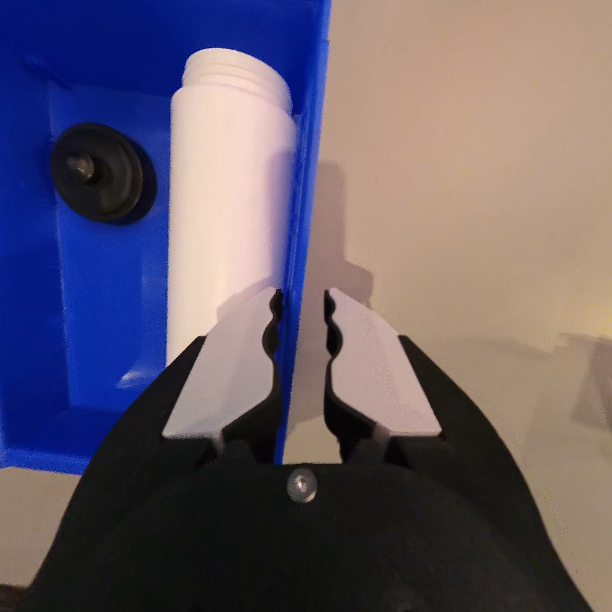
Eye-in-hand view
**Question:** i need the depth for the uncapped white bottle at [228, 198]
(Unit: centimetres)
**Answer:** About 13.2 centimetres from the camera.

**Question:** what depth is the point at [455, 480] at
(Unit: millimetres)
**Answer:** It's about 54 millimetres away.

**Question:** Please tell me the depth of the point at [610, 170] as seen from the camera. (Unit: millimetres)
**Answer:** The point at [610, 170] sits about 191 millimetres away.

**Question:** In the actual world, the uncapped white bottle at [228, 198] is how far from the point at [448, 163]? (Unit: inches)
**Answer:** Around 6.5 inches.

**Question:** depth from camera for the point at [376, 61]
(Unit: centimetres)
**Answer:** The camera is 18.1 centimetres from the point at [376, 61].

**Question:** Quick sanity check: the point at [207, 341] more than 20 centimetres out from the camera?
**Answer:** no

